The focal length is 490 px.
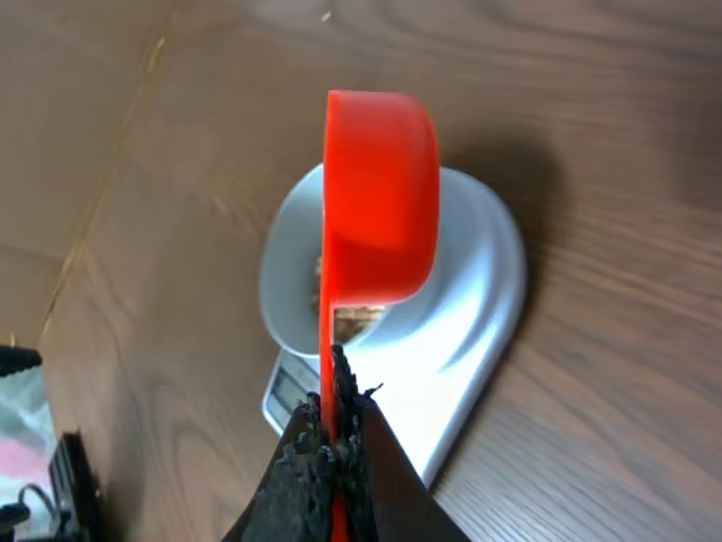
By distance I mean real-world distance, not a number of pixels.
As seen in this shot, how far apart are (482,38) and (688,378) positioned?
254 mm

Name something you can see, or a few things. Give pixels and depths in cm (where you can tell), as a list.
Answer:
- bowl (285,279): 31.4 cm
- scoop (376,190)

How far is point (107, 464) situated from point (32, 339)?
1.618ft

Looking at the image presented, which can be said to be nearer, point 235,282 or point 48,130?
point 235,282

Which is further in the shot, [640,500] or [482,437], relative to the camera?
[482,437]

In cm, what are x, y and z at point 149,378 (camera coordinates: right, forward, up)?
(-25.0, 55.8, -12.7)

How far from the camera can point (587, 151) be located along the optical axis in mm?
278

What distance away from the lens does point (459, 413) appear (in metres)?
0.268

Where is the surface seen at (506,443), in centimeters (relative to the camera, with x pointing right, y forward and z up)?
(7.6, 26.5, -9.1)

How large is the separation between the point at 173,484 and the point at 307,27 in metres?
0.495

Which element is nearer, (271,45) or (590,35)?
(590,35)

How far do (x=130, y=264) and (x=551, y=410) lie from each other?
623 millimetres

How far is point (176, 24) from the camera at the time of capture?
0.842m

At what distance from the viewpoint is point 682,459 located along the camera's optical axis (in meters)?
0.215

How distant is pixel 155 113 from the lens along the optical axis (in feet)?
2.597

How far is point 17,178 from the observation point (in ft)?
2.667

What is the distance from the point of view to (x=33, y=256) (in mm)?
873

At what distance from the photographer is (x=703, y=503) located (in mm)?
207
